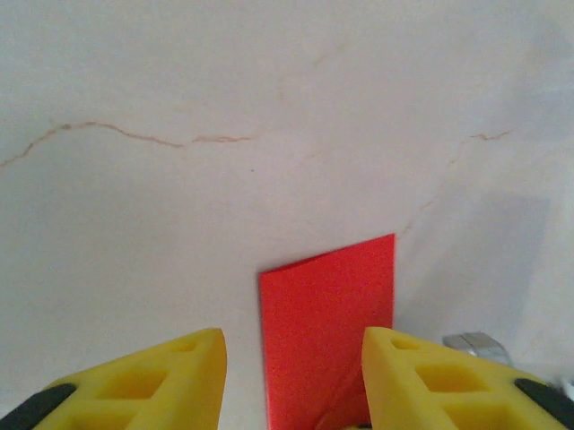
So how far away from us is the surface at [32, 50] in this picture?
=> It's about 10.5 cm away.
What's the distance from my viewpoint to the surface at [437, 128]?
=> About 22.2 cm.
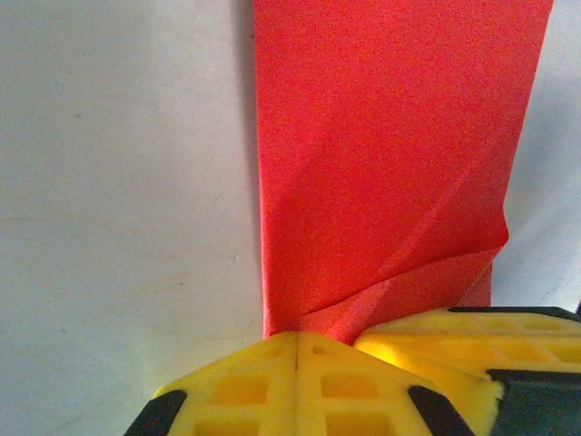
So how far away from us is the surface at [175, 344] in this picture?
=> It's about 7.5 cm away.
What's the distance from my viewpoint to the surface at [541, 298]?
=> About 19.1 cm.
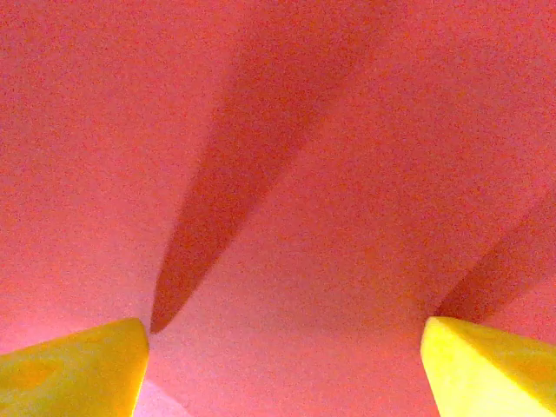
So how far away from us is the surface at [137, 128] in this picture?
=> It's about 7.7 cm away.
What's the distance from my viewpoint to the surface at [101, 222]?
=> About 8.5 cm.
